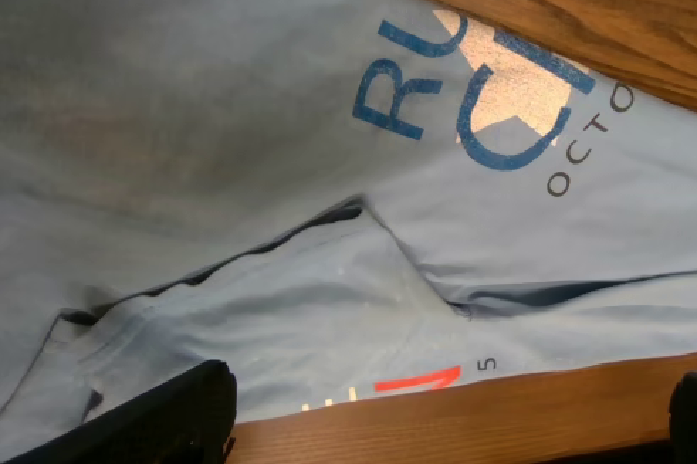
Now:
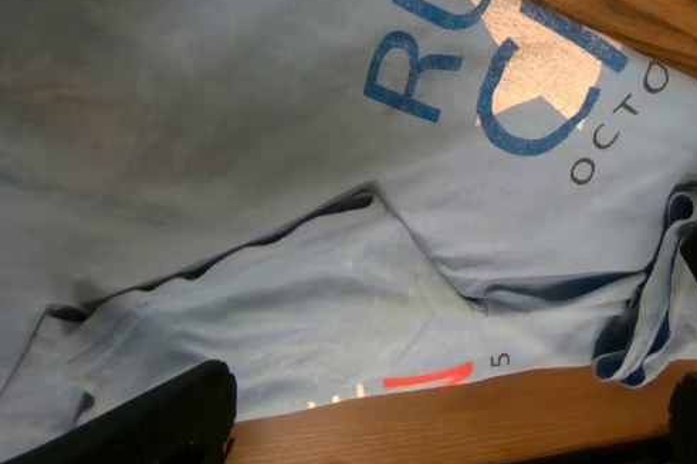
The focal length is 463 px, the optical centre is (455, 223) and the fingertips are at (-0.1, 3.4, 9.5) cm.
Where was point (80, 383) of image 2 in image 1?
[89, 382]
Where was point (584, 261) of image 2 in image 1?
[563, 269]
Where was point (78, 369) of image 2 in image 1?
[88, 368]
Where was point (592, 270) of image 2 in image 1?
[573, 278]
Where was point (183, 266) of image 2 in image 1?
[186, 272]
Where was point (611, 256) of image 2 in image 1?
[589, 264]
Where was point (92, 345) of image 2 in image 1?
[102, 346]
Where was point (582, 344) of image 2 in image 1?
[566, 348]
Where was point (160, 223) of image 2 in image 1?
[166, 232]
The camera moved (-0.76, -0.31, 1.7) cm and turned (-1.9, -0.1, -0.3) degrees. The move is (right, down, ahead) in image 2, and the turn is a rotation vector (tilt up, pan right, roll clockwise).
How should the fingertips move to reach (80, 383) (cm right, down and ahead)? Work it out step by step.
Same point in image 1: (89, 382)
Lens distortion: small
With the camera's turn undone = (89, 382) rotated by (1.9, 0.1, 0.3) degrees = (93, 363)
Shift in y = 363 - 383 = -20 px
Pixels from centre = 363 - 223 = 140 px
Depth = (focal length * move down - pixels from centre * move ahead) / shift = (463 * (-0.31) - 140 * 1.7) / (-20) = (-143.53 - 238) / (-20) = -381.53 / (-20) = 19.1 cm
Right of the camera ≈ -15.7 cm
Down from the camera ≈ 6.7 cm
Offset = (right, down, depth) - fingertips = (-15.7, 6.7, 19.1) - (-0.1, 3.4, 9.5) = (-15.6, 3.3, 9.6) cm
Would closing now pinch that exact spot? no
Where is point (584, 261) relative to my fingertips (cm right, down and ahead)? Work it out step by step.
Same point in image 1: (563, 269)
Lens distortion: small
With the camera's turn undone = (563, 269) rotated by (1.9, 0.1, 0.3) degrees = (563, 254)
Shift in x = 563 - 584 = -21 px
Pixels from centre = 563 - 455 = 108 px
Depth = (focal length * move right - pixels from centre * move ahead) / shift = (463 * (-0.76) - 108 * 1.7) / (-21) = (-351.88 - 183.6) / (-21) = -535.48 / (-21) = 25.5 cm
Right of the camera = (x - centre x) * depth / focal length = (584 - 455) * 25.5 / 463 = 7.1 cm
Down from the camera = (y - centre y) * depth / focal length = (261 - 223) * 25.5 / 463 = 2.1 cm
Offset = (right, down, depth) - fingertips = (7.1, 2.1, 25.5) - (-0.1, 3.4, 9.5) = (7.2, -1.3, 16.0) cm
Would closing now pinch that exact spot? no
